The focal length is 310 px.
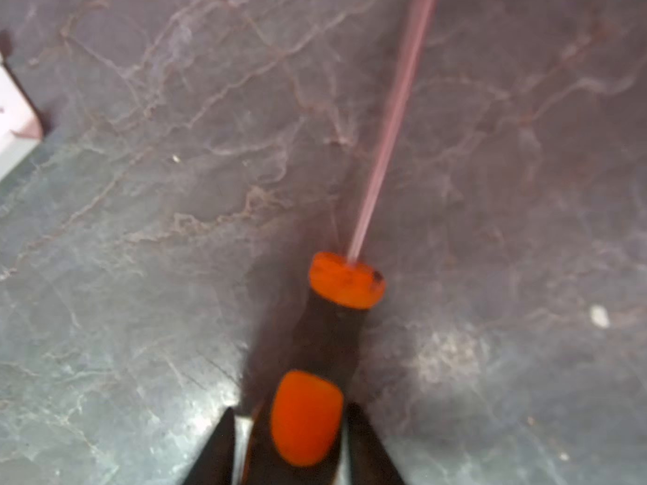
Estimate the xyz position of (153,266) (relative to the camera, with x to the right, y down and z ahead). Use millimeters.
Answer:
(-53, 7, 91)

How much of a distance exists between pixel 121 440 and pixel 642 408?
0.157 m

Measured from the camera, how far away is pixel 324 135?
8.5 cm

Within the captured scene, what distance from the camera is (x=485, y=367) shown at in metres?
0.094

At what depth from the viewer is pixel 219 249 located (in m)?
0.090

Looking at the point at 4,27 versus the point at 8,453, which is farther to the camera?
the point at 8,453

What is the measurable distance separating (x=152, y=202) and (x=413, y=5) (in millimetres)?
84

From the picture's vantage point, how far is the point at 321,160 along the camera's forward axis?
0.086 meters

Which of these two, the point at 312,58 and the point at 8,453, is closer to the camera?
the point at 312,58

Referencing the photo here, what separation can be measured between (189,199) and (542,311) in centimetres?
10.1

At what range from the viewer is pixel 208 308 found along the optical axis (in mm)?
93

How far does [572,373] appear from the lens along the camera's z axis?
0.094m

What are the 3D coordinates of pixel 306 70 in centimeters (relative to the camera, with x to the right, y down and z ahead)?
(-0.5, -4.2, 8.2)

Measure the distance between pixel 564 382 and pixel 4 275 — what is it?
17.3cm

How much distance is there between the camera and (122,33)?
0.264ft

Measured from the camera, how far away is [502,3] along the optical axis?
0.262 ft
